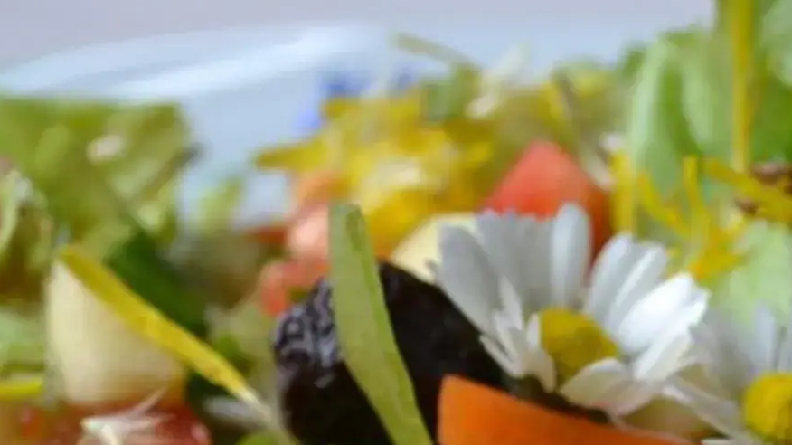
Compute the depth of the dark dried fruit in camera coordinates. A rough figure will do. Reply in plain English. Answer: It's roughly 0.30 metres from the lens.
